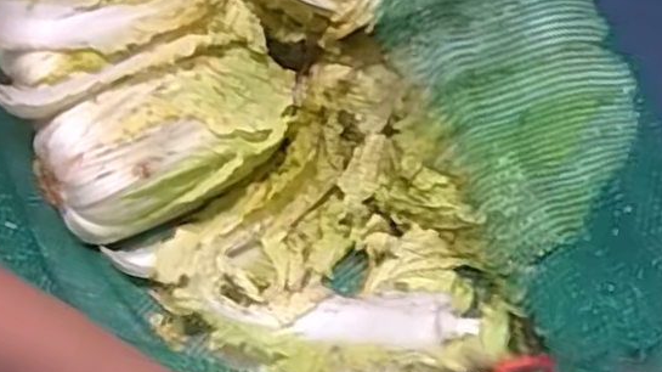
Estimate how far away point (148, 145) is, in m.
0.625
